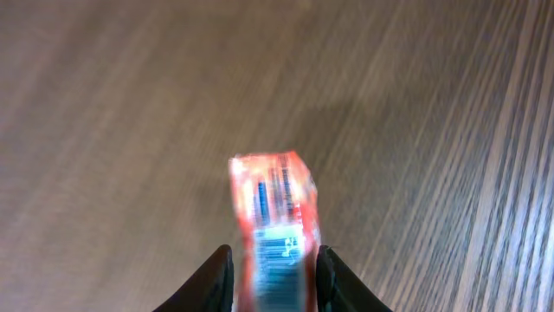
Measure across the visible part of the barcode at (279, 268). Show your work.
Real size ≈ 1.4 cm
Endpoints: (256, 268), (303, 268)
Size in pixels = 303 − 256 = 47 px
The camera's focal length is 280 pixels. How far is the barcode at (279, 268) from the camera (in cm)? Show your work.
Distance = focal length × real size / size in pixels = 280 × 1.4 / 47 = 8.3 cm
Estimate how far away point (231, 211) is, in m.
0.16
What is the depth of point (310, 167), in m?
0.15
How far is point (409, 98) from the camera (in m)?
0.15
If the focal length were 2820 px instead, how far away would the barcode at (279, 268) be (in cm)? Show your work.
Distance = focal length × real size / size in pixels = 2820 × 1.4 / 47 = 84.0 cm
